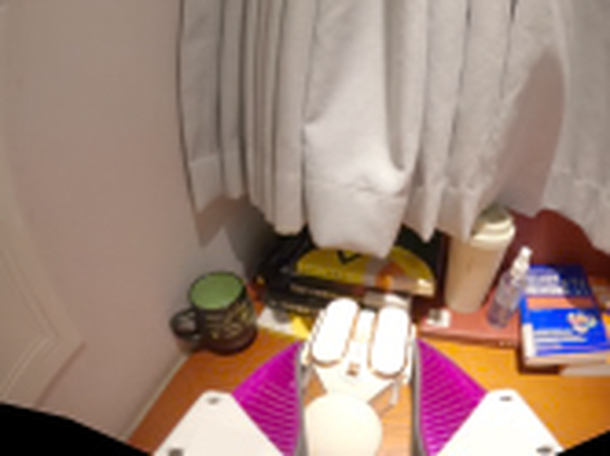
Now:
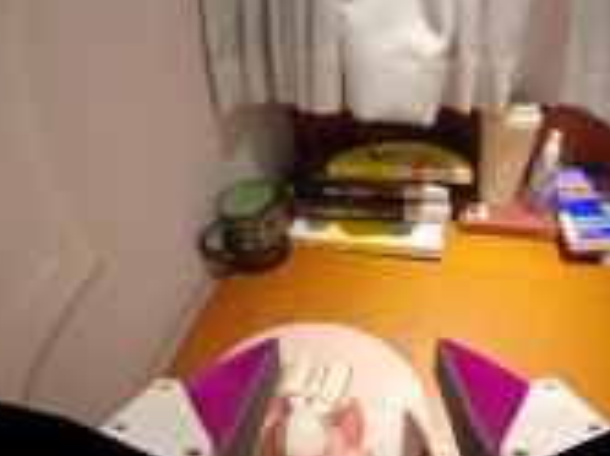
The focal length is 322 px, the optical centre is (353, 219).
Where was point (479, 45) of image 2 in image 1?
[447, 171]
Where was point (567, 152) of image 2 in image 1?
[545, 254]
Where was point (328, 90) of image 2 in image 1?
[289, 213]
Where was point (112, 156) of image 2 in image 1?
[92, 254]
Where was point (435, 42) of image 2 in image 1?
[395, 176]
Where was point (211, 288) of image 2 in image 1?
[182, 362]
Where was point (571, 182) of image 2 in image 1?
[543, 287]
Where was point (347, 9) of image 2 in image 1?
[311, 130]
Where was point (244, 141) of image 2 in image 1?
[221, 228]
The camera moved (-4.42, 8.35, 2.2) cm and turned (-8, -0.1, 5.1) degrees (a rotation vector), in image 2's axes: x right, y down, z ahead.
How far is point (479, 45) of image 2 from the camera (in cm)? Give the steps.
Match in image 1: (447, 171)
Lens distortion: too large to triangulate
Depth by eye ≈ 28.9 cm
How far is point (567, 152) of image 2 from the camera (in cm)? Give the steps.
Match in image 1: (545, 254)
Lens distortion: too large to triangulate
Depth by eye ≈ 48.4 cm
